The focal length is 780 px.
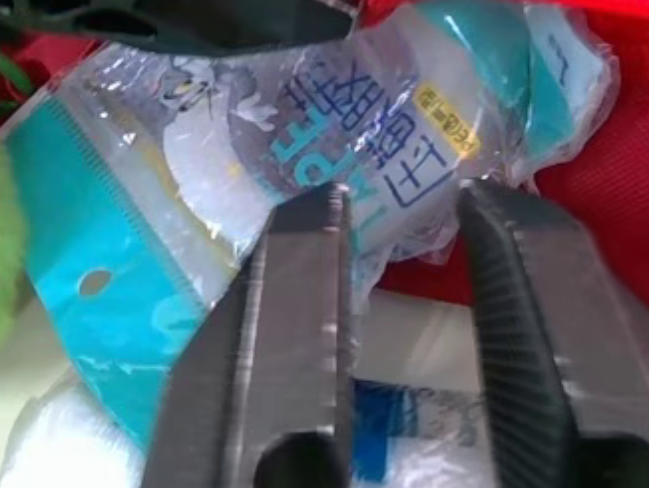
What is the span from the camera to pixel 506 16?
104 millimetres

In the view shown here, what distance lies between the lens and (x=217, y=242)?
0.117 m

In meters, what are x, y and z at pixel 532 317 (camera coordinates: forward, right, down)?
(0.069, 0.018, 0.006)

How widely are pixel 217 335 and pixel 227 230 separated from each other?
50mm

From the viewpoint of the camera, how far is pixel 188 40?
3.94 inches

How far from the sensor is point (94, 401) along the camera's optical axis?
12.5 cm

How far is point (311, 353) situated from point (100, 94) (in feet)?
0.267

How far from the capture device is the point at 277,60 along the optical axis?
117mm

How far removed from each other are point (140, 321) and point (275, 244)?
0.049 metres

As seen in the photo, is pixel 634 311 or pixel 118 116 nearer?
pixel 634 311

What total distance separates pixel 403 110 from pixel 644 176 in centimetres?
3.5

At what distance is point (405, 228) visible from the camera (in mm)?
110

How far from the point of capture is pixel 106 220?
0.406 feet

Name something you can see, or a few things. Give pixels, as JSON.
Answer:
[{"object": "clear packet", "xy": [275, 136]}]

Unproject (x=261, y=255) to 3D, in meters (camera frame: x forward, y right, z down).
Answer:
(0.075, -0.006, 0.001)

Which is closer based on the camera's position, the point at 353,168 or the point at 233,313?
the point at 233,313

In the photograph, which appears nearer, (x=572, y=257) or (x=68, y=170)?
(x=572, y=257)

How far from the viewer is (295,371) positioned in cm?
6.4
